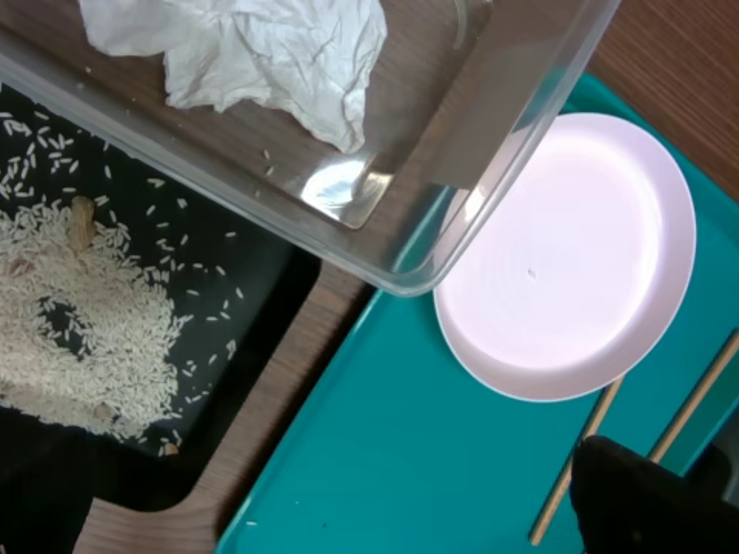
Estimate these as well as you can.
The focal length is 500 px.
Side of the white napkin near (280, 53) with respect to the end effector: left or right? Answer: left
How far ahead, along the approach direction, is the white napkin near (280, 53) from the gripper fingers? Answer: around 8.5 inches
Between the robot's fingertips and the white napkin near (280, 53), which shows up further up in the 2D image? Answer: the white napkin near (280, 53)
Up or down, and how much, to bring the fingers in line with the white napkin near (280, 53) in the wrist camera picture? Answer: up by 2.5 inches
